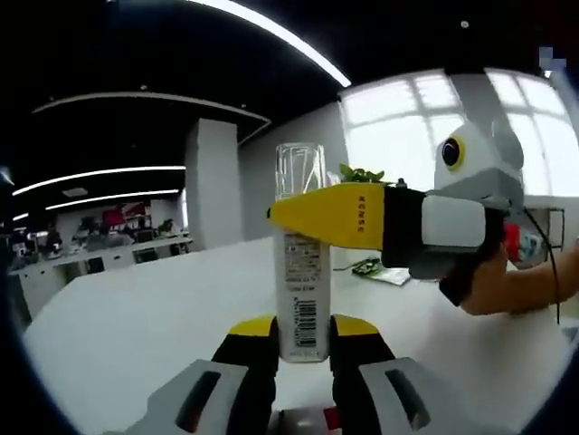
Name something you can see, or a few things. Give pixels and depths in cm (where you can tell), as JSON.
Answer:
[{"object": "green plant", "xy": [362, 172], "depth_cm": 97.7}, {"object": "tall white bottle", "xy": [302, 299], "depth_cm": 9.2}, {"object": "clear cap", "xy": [299, 169]}, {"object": "white table", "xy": [135, 317]}]

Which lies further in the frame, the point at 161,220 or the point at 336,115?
the point at 161,220

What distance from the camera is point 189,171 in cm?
260.7

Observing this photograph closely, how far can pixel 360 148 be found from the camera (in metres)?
2.266

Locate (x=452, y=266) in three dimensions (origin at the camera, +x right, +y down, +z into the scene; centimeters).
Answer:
(7.4, 1.9, 6.9)

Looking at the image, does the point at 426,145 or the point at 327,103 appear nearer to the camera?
the point at 426,145

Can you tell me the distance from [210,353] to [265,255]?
1.734ft

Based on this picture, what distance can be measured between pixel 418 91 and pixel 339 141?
1357 millimetres

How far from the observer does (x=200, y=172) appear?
240.1 cm

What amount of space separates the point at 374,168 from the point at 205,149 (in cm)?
239.6

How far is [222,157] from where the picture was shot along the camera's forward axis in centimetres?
264.9

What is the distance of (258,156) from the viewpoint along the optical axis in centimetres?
341.7

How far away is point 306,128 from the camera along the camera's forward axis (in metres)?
2.683

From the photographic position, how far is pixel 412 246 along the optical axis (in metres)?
0.068

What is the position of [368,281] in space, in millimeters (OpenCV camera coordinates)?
(124, 95, 317)

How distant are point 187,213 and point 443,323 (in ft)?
10.730

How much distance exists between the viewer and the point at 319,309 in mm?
92
